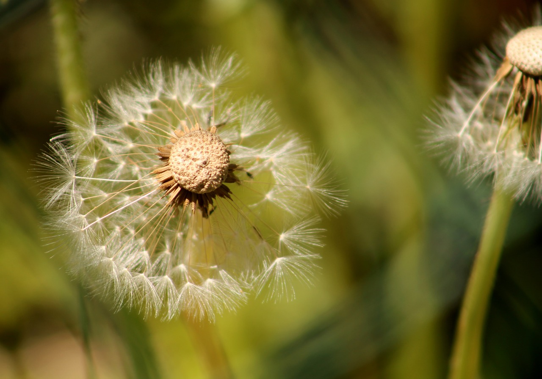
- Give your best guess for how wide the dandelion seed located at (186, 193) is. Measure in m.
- 0.039 metres
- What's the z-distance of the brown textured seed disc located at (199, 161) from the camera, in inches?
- 2.9 inches
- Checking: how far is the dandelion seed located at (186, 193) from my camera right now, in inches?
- 3.1 inches
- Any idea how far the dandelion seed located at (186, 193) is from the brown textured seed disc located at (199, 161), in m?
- 0.008 metres
